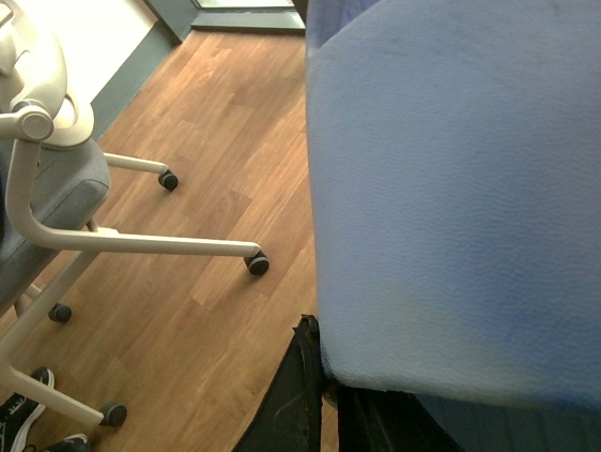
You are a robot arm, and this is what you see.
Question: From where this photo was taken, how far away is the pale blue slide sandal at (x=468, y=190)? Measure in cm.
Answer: 6.4 cm.

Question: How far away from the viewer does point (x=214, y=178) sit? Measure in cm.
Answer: 116.5 cm.

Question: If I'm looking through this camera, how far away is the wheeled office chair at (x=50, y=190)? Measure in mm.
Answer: 606 mm.

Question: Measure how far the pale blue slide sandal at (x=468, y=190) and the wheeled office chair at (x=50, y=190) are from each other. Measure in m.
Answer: 0.667 m.

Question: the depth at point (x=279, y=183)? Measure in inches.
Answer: 41.0 in.

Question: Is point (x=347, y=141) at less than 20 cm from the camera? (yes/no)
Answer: Yes.

